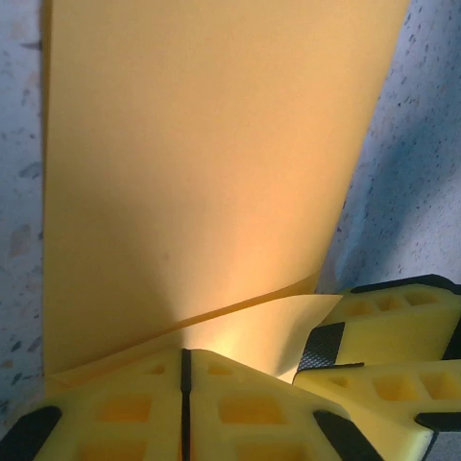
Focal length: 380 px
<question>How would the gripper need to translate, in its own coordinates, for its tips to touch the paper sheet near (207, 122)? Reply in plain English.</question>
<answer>To land the fingertips on the paper sheet near (207, 122), translate the gripper 0 cm right, 6 cm up and 1 cm forward.</answer>
